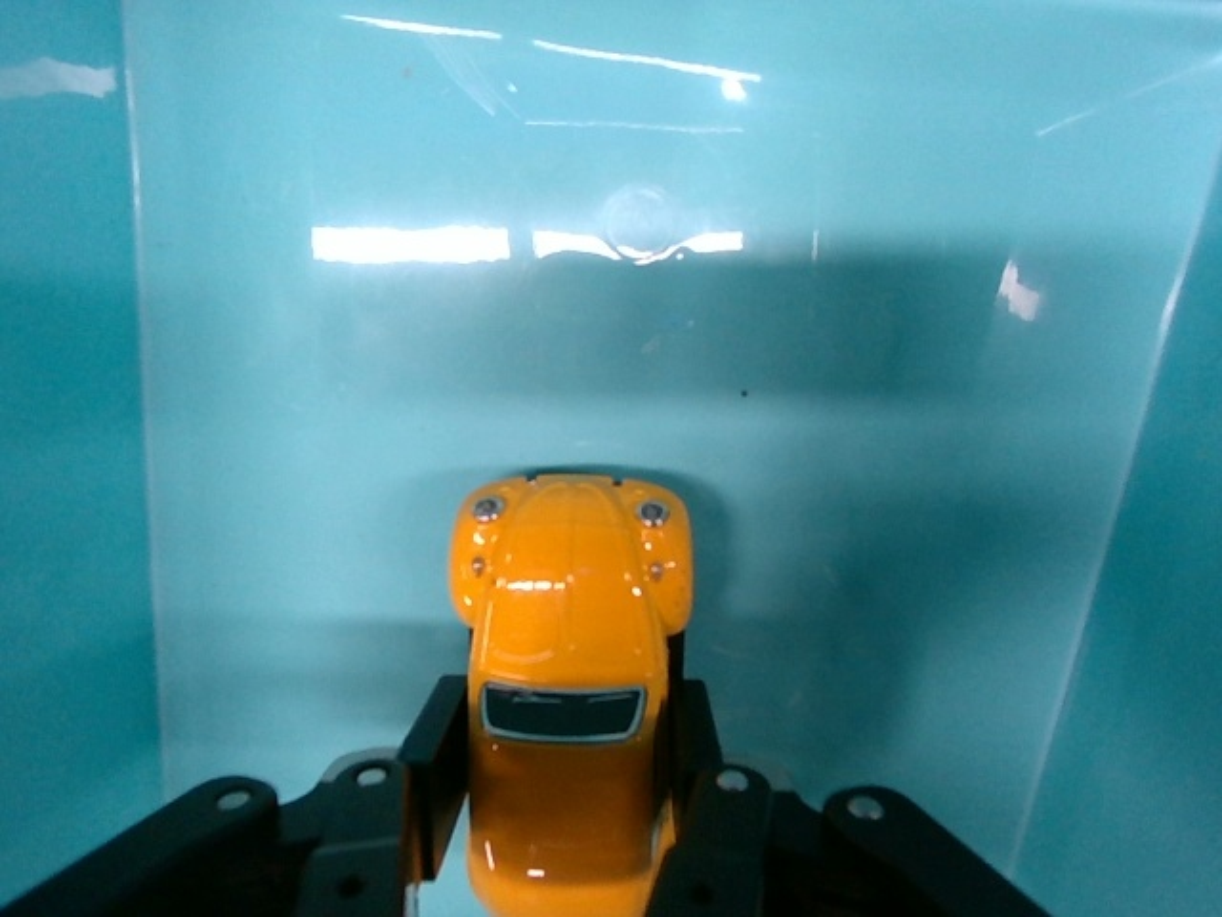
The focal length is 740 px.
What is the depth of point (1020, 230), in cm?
15.1
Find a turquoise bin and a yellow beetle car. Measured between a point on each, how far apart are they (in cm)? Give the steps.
Turquoise bin: pixel (860, 276), depth ~ 15.5 cm
Yellow beetle car: pixel (569, 564), depth ~ 13.7 cm
Difference in the image plane ~ 8.3 cm
Depth difference = 15.5 - 13.7 = 1.8 cm
Straight-line distance = sqrt(difference in the image plane**2 + depth difference**2) = sqrt(8.3**2 + 1.8**2) = 8.5 cm
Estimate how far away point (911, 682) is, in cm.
17.4
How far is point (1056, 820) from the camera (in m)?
0.172
